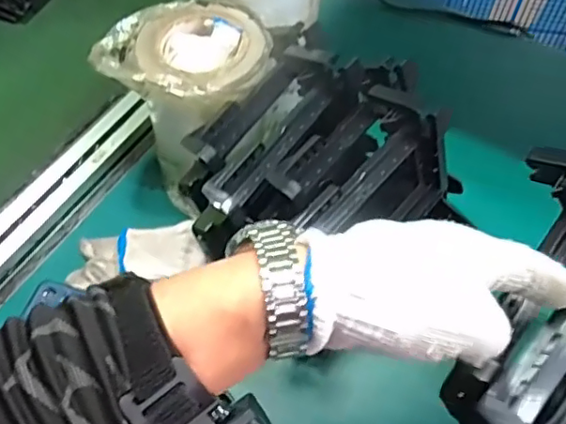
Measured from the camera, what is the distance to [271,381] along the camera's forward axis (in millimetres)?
500

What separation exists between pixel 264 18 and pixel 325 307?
37.4 cm

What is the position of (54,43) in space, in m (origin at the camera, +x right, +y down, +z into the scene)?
(-0.284, -0.209, 0.722)

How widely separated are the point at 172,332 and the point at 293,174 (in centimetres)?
22.4

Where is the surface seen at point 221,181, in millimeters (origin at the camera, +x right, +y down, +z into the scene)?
(-47, -22, 432)

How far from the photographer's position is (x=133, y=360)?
24.6 centimetres

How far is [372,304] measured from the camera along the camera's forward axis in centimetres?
25.8

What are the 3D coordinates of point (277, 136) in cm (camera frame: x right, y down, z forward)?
(-0.5, -6.0, 46.9)

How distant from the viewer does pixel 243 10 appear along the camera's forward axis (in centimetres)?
54.8

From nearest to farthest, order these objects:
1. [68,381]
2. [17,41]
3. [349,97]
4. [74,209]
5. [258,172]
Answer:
[68,381] → [258,172] → [349,97] → [74,209] → [17,41]

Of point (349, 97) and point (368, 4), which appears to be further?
point (368, 4)

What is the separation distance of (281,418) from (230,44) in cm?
33.2

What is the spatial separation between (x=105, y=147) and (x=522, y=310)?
431 mm

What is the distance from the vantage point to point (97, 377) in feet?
0.792

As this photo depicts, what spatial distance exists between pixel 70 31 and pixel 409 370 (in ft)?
1.892

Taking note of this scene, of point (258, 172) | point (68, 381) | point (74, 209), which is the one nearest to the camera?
point (68, 381)

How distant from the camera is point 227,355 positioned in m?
0.262

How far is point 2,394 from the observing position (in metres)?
0.230

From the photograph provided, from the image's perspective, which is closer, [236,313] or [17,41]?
[236,313]

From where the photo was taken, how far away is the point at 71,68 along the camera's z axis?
2.435 ft

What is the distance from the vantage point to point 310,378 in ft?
1.667

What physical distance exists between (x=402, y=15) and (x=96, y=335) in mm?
613
